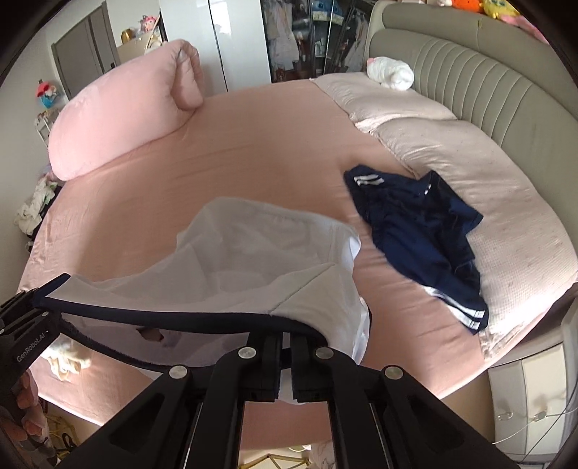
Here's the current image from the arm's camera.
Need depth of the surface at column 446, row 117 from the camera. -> Around 520 mm.
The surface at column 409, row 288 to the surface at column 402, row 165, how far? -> Around 337 mm.
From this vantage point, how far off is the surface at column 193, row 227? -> Around 365 mm.
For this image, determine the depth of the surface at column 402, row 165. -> Around 479 mm.
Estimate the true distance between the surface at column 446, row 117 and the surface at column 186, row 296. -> Around 896 mm.
